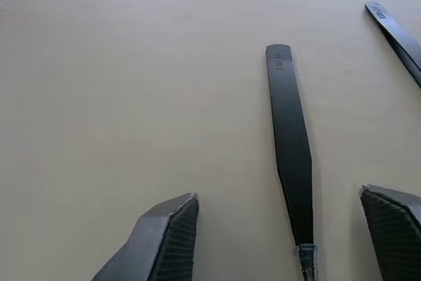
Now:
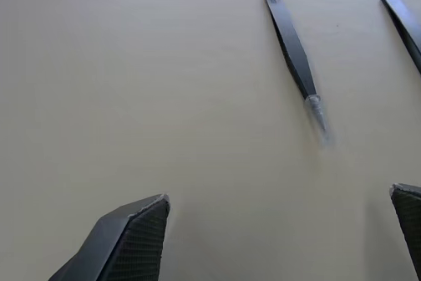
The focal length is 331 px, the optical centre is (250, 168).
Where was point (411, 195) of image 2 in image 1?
on the gripper
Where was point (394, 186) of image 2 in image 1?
on the gripper
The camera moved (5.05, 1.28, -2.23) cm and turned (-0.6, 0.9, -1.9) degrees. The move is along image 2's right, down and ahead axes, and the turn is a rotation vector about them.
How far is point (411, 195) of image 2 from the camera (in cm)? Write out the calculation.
Same point in image 1: it moves with the camera, so can't triangulate
Depth by eye ~ 9.0 cm
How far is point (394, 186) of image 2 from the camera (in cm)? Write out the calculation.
Same point in image 1: it moves with the camera, so can't triangulate
Depth by eye ~ 9.6 cm
